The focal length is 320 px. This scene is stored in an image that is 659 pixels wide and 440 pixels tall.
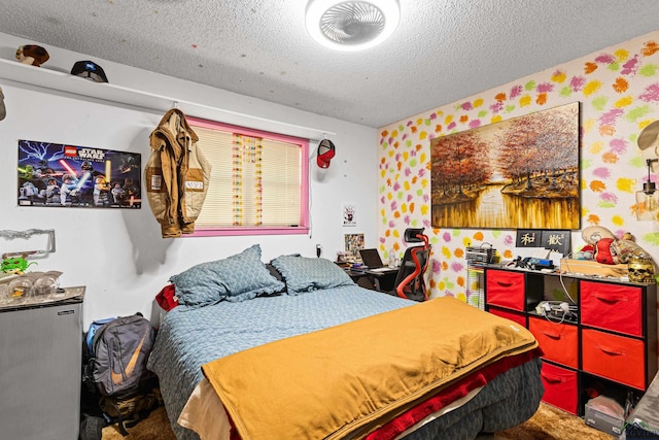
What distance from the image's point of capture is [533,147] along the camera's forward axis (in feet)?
8.90

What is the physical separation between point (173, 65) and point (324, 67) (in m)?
1.21

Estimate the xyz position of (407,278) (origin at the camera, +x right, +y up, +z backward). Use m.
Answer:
(0.75, -0.57, -3.10)

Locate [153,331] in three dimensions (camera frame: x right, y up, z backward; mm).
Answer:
(-1277, -809, -2332)

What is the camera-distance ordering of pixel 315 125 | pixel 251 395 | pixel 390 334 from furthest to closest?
pixel 315 125
pixel 390 334
pixel 251 395

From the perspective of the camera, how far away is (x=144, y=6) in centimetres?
187

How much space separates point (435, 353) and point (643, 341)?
1527 mm

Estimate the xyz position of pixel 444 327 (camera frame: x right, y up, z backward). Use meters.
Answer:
(0.59, -0.55, -1.66)

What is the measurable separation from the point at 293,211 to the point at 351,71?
5.13 feet

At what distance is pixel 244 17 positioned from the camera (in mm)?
1956

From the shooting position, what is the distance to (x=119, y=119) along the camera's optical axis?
256 cm

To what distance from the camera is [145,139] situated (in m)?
2.67

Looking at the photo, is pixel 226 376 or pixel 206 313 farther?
pixel 206 313

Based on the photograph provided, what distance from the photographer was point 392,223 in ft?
13.2

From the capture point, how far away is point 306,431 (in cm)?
97

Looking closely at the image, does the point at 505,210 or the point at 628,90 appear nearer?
the point at 628,90

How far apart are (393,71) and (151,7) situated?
1750 mm

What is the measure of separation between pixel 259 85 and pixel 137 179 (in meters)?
1.34

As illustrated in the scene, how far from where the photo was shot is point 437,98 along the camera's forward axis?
323cm

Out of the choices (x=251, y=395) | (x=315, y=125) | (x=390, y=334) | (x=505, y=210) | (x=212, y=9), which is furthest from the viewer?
(x=315, y=125)

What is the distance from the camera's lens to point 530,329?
2441mm

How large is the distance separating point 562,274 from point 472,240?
96 cm

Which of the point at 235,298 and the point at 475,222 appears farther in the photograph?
the point at 475,222
